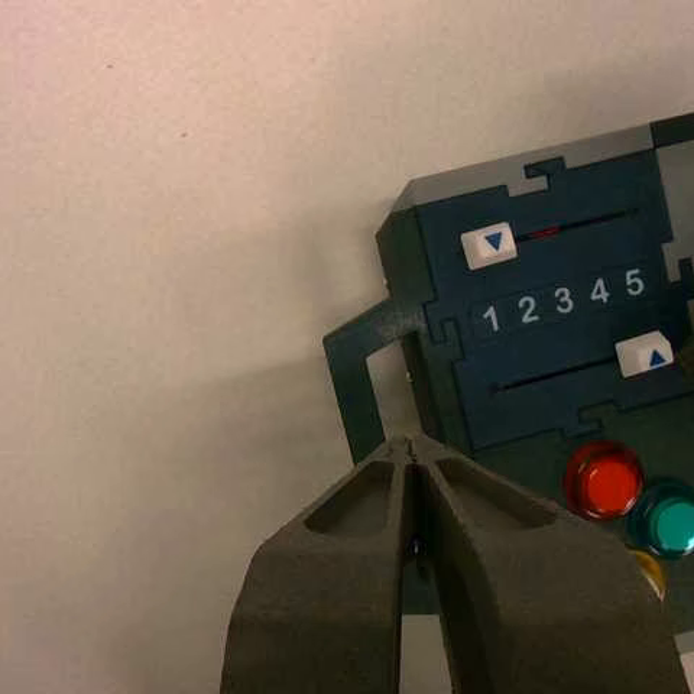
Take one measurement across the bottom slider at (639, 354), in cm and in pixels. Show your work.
True size ≈ 2.0 cm
Edges: (619, 361), (669, 345)
Size in pixels = √((669 − 619)² + (361 − 345)²) = 52 px
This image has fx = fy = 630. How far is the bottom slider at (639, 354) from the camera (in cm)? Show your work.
Distance from the camera = focal length × true size / size in pixels = 630 × 2.0 / 52 = 24.2 cm
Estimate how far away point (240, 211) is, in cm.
32.7
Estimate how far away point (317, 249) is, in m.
0.331
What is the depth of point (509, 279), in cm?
25.0
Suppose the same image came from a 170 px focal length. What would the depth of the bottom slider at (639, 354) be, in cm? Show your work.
Distance from the camera = focal length × true size / size in pixels = 170 × 2.0 / 52 = 6.5 cm
